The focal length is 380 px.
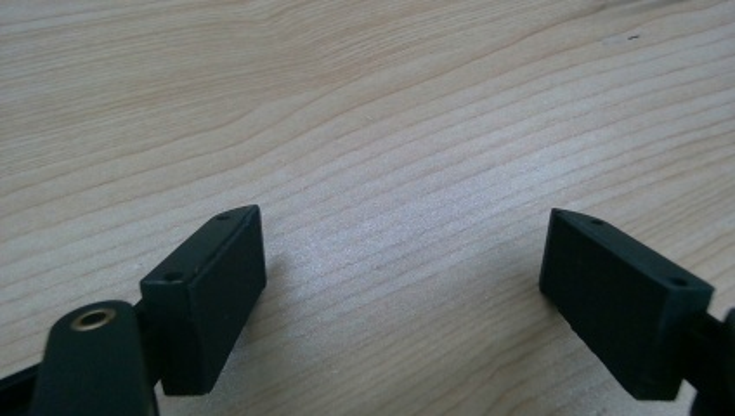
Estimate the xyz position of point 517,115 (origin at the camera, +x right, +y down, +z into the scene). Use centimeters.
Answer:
(5.5, -3.4, 13.9)

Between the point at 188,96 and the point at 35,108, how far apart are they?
0.179ft

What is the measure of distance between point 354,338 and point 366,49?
0.368 feet

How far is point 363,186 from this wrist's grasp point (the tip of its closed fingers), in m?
0.021

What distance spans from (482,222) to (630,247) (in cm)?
4.8

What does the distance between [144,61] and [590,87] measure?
0.175 m

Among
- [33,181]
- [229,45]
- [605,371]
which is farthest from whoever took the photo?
[229,45]

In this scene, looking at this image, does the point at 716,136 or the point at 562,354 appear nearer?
the point at 562,354

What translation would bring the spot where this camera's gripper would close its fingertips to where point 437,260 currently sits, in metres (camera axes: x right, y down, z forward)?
(0.012, 0.008, 0.000)

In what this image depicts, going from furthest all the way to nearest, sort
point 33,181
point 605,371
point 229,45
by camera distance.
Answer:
point 229,45 > point 33,181 > point 605,371

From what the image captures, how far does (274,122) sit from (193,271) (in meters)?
0.087

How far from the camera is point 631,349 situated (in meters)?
0.069

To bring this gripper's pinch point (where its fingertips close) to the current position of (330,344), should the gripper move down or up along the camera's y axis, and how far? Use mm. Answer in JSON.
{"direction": "down", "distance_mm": 30}

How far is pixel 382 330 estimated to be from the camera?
105 mm

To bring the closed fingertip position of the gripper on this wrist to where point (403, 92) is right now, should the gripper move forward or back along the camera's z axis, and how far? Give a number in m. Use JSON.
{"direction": "forward", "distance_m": 0.029}

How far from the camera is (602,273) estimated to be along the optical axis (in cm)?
7.5

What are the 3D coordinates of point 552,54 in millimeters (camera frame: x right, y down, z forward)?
(76, -63, 153)

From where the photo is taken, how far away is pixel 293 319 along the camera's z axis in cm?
10.5

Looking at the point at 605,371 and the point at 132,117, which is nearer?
the point at 605,371

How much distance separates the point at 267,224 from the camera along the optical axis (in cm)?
11.8

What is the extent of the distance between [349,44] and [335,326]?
0.112 meters

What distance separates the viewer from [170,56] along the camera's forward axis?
0.491 feet

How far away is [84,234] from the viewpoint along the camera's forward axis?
0.115 meters

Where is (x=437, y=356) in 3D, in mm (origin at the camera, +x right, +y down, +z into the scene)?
(19, 40, 102)

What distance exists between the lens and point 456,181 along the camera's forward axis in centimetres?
12.6

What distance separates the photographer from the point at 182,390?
62mm

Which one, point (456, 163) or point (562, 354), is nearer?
point (562, 354)
